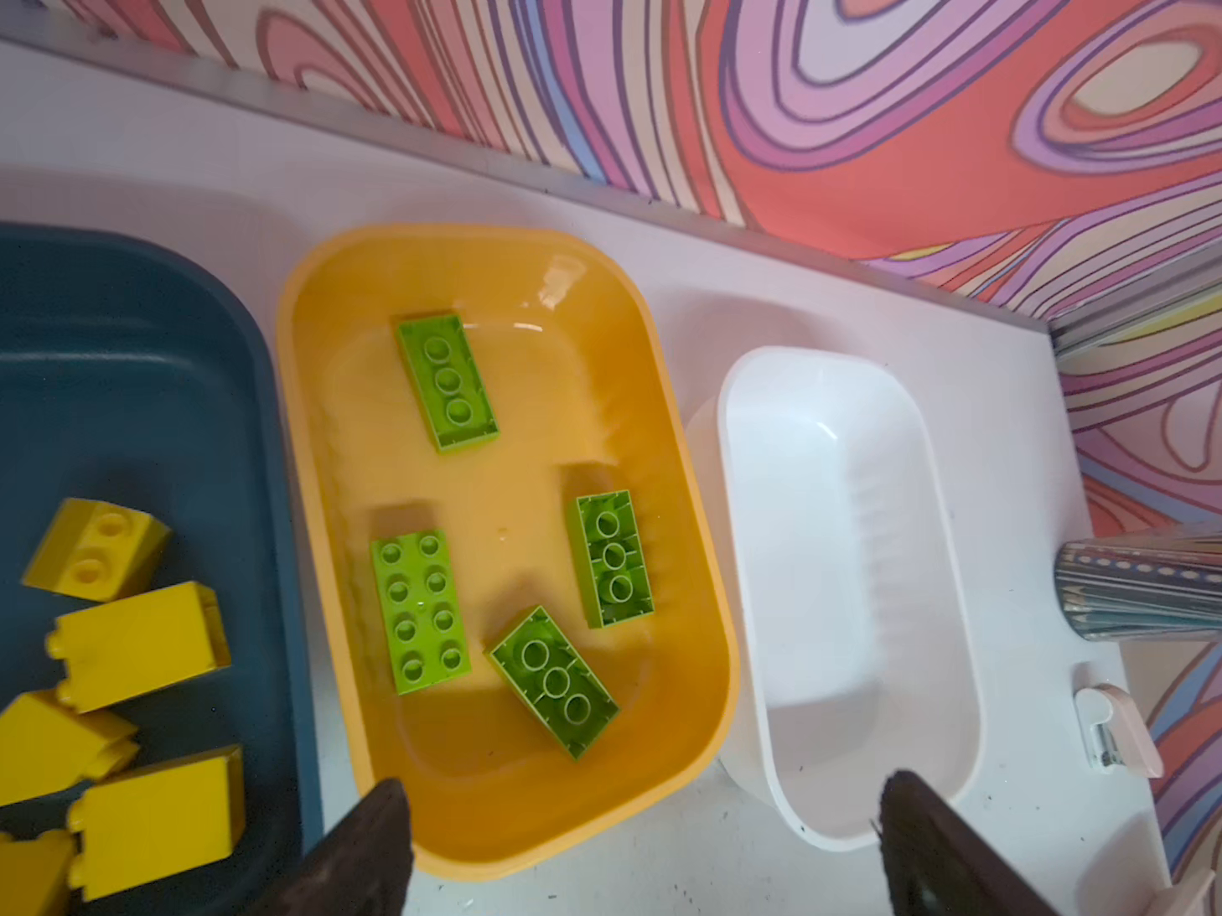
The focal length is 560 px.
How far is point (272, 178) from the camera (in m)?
0.29
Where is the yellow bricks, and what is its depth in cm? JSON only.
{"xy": [137, 644], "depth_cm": 19.7}
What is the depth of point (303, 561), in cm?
23.9
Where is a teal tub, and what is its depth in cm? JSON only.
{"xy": [48, 349], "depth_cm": 22.3}
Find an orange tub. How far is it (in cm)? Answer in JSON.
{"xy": [509, 487], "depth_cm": 29.9}
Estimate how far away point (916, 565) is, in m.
0.36
